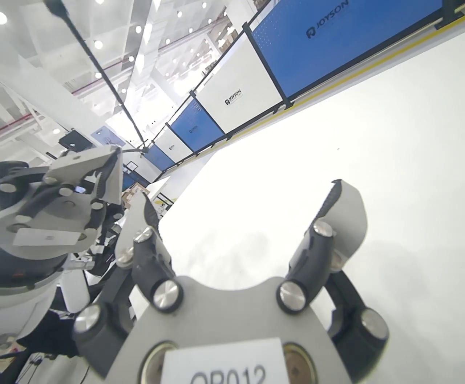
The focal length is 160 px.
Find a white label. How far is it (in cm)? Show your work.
Pixel: (255, 362)
Edges: (164, 360), (284, 360)
Apparent size = 284 - 164 = 120 px
True size: about 3.3 cm
Depth = focal length * true size / apparent size = 160 * 3.3 / 120 = 4.4 cm
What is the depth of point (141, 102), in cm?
467.5
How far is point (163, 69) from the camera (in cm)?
467.5
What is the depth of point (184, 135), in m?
3.45
